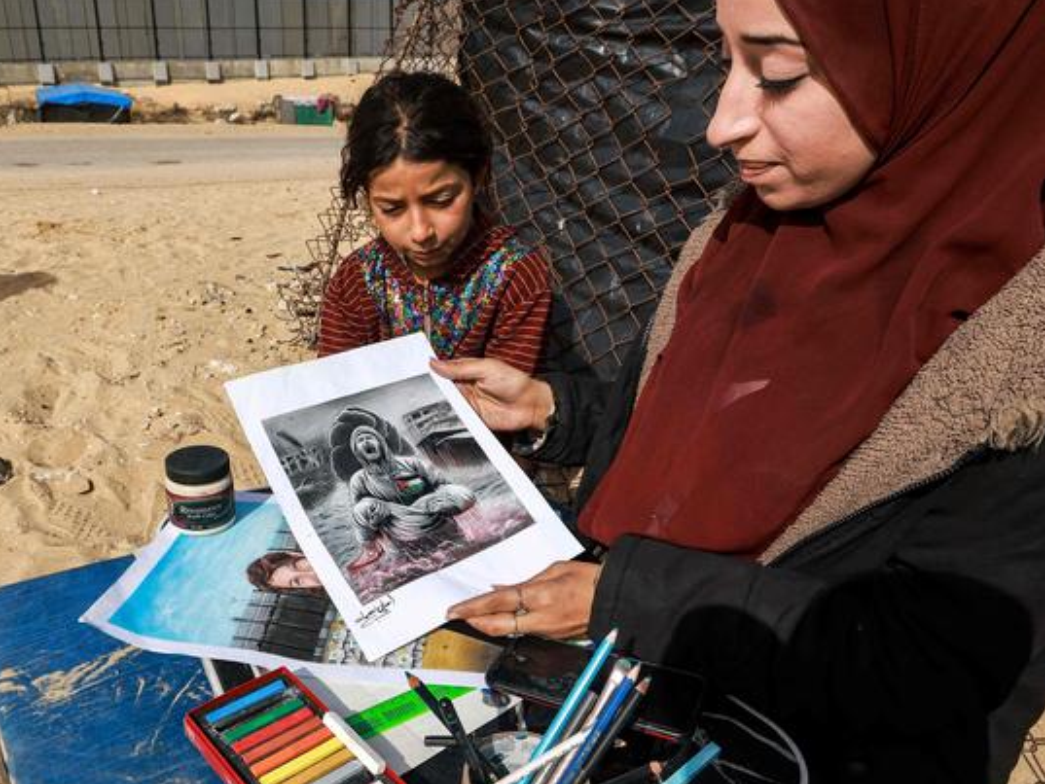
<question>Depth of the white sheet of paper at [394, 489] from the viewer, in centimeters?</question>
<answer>About 92.1 cm.</answer>
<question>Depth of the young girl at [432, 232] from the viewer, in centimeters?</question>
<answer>About 119.2 cm.</answer>
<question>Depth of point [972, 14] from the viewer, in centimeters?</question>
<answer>About 66.6 cm.</answer>
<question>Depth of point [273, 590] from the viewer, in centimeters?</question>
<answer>About 87.3 cm.</answer>
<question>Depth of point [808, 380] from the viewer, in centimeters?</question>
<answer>About 73.6 cm.</answer>
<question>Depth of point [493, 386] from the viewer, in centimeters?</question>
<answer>About 102.8 cm.</answer>
